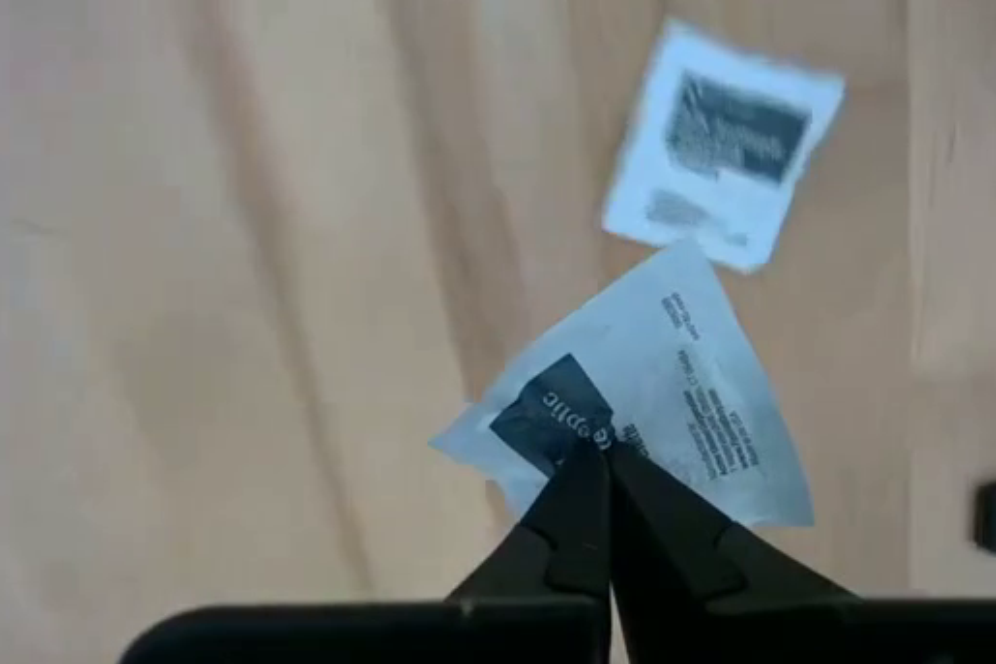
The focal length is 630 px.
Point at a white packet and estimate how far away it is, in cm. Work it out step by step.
Position in the image: (735, 113)
Edges: (631, 122), (798, 179)
Size in pixels = sqrt((798 - 631)^2 + (179 - 122)^2) = 176 px
Real size ≈ 4.8 cm
Distance from the camera = focal length * real size / size in pixels = 630 * 4.8 / 176 = 17.2 cm
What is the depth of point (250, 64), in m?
0.152
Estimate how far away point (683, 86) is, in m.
0.161
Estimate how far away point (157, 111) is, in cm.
15.2
